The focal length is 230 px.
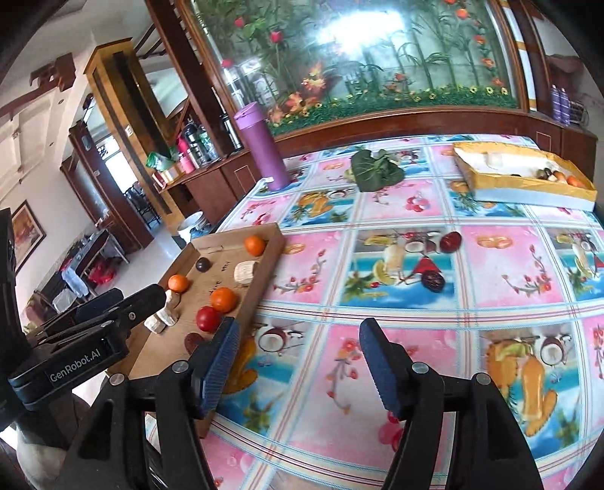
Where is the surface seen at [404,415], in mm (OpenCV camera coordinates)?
(36, 53, 60)

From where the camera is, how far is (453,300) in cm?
18.6

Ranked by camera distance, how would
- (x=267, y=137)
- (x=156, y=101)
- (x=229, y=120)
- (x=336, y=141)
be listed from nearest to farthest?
(x=267, y=137)
(x=336, y=141)
(x=229, y=120)
(x=156, y=101)

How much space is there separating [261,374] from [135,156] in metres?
2.36

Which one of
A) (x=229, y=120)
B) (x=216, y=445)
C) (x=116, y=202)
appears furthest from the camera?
(x=116, y=202)

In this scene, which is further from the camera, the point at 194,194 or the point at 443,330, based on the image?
the point at 194,194

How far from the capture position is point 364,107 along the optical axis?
3.449ft

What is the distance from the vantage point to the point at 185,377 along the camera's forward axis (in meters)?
0.07

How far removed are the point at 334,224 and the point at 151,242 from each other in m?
3.73

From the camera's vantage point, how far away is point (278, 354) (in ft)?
0.71

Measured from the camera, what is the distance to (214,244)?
408mm

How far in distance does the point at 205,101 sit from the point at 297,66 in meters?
0.72

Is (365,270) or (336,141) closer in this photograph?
(365,270)

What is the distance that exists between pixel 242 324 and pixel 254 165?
1.45 metres

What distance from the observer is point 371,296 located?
0.23 metres

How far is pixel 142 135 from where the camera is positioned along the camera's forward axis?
151.2cm

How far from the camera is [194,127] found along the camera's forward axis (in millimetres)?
1499

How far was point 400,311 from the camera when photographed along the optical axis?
20.5 centimetres

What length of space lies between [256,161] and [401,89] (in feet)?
3.40

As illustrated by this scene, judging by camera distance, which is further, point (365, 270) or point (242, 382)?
point (365, 270)

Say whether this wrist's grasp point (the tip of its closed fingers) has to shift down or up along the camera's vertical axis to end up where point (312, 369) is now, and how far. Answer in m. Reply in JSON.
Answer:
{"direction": "down", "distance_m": 0.063}

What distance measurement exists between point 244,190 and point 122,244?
3.13m

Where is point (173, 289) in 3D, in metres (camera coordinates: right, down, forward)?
(-0.205, 0.048, 0.339)

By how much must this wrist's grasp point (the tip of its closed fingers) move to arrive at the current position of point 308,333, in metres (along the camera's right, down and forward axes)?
(0.009, 0.037, 0.095)

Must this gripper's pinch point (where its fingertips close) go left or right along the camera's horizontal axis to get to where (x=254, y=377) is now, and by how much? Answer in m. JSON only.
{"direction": "left", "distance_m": 0.045}

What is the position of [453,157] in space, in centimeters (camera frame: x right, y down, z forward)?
(33.1, -21.8, 37.6)

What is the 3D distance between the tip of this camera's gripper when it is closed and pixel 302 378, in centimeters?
9.3
